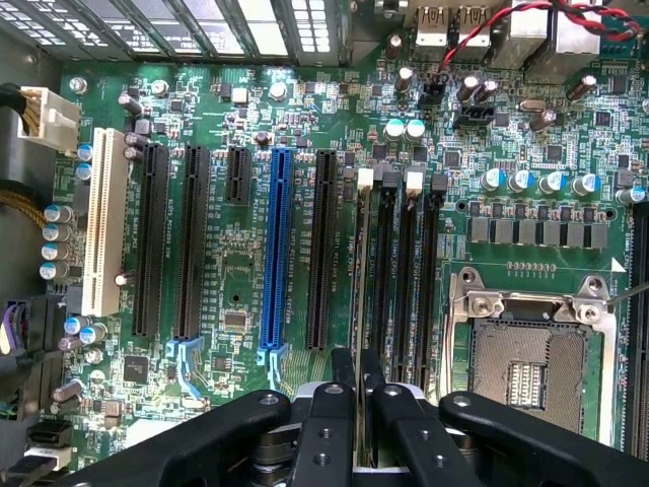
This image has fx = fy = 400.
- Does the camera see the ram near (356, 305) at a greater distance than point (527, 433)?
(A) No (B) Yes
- B
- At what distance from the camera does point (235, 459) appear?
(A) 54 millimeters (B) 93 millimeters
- B
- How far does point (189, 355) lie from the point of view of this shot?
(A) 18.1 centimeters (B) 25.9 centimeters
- A
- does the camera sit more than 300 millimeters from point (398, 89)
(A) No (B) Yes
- A
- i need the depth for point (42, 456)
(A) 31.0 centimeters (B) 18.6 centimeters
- B
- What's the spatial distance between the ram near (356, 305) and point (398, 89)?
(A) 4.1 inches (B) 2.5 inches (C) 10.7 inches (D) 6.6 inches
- A
